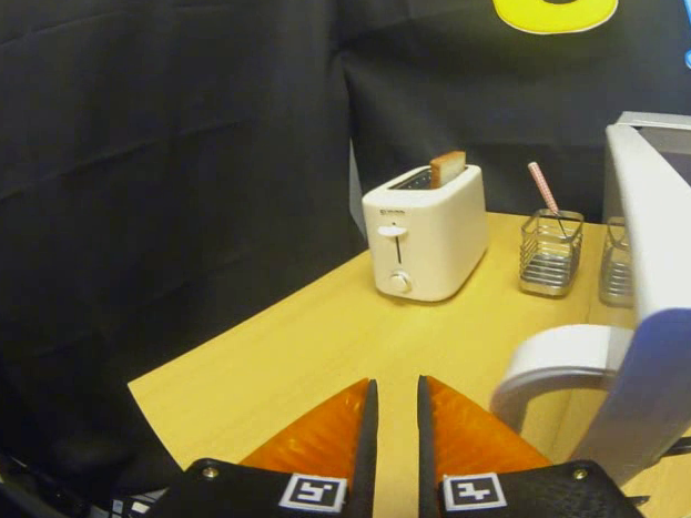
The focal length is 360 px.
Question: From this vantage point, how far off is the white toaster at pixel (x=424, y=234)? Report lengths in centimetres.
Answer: approx. 41.8 cm

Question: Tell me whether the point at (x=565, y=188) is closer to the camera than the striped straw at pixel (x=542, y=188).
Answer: no

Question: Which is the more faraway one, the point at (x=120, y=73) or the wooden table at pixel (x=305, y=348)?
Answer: the point at (x=120, y=73)

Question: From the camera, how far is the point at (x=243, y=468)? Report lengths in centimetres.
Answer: approx. 7.6 cm

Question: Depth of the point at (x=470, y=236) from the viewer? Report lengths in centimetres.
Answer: approx. 48.8 cm

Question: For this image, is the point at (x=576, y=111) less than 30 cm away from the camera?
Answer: no

